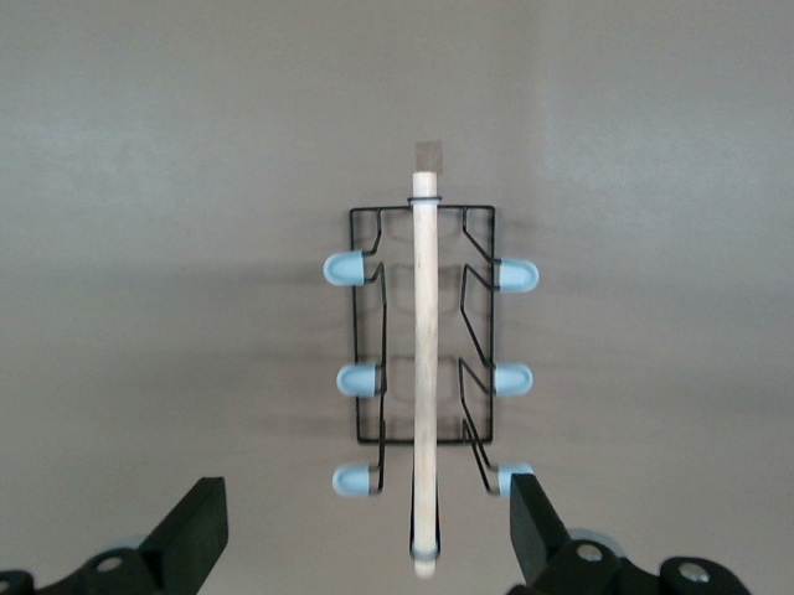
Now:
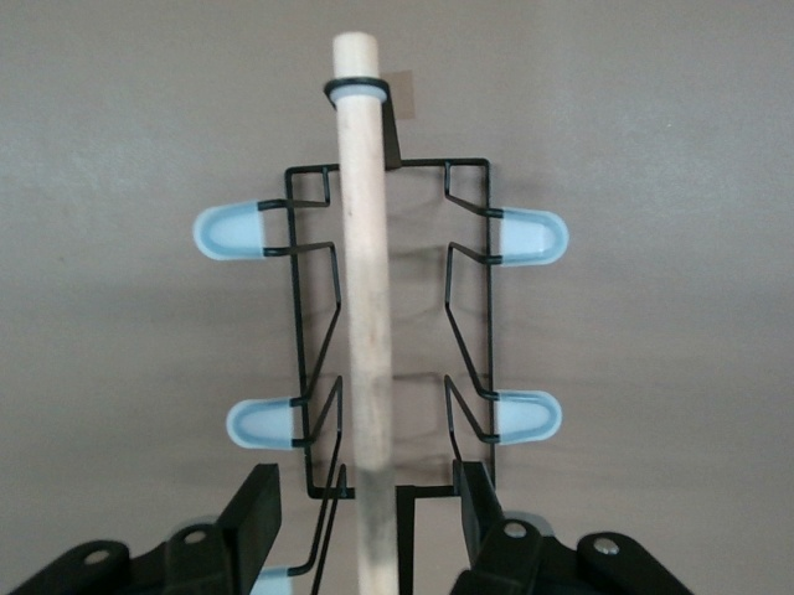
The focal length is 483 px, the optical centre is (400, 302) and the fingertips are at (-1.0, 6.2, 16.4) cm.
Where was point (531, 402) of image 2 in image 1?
[515, 370]
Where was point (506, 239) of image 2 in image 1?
[503, 276]
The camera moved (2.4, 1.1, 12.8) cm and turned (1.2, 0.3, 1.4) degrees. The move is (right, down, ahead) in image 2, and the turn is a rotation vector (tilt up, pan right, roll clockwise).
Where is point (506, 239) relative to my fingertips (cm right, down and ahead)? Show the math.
Match in image 1: (503, 276)
Lens distortion: small
Corrected for the turn = (503, 276) rotated by (-1.2, -0.3, -1.4) degrees = (500, 284)
Shift in y = 284 − 239 = 45 px
Pixels from centre = 284 − 302 = -18 px
Depth = (focal length × move down − pixels from centre × move ahead) ÷ shift = (483 × 1.1 − (-18) × 12.8) ÷ 45 = (531.3 − (-230.4)) ÷ 45 = 761.7 ÷ 45 = 16.9 cm
Right of the camera = (x − centre x) × depth ÷ focal length = (506 − 400) × 16.9 ÷ 483 = 3.7 cm
Down from the camera = (y − centre y) × depth ÷ focal length = (239 − 302) × 16.9 ÷ 483 = -2.2 cm
From the fingertips = (right, down, depth) − fingertips = (3.7, -2.2, 16.9) − (-1.0, 6.2, 16.4) = (4.7, -8.4, 0.5) cm
Between the fingers? no
